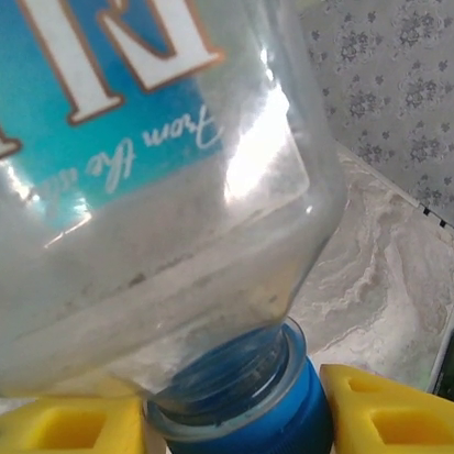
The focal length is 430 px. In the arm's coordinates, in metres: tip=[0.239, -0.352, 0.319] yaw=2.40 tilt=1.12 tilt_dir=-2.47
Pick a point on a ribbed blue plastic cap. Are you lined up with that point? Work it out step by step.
Ribbed blue plastic cap: at (278, 452)
Spot straight below the gripper: (240, 389)
Error right in the picture ≈ -0.001 m
Error up in the picture ≈ -0.016 m
Picture right, in the arm's axes = (cos(yaw), sin(yaw)) = (cos(2.40), sin(2.40)) = (-0.737, 0.675)
Picture up, in the arm's axes = (-sin(yaw), cos(yaw)) = (-0.675, -0.737)
Move = error right * picture right + error up * picture up = -0.001 * (-0.737, 0.675) + (-0.016) * (-0.675, -0.737) = (0.012, 0.011) m
Target = tip + move = (0.239, -0.352) + (0.012, 0.011) = (0.251, -0.341) m
Length of the move = sqrt(0.012^2 + 0.011^2) = 0.016 m
Lined up (within 0.02 m)? 0.016 < 0.02, so yes
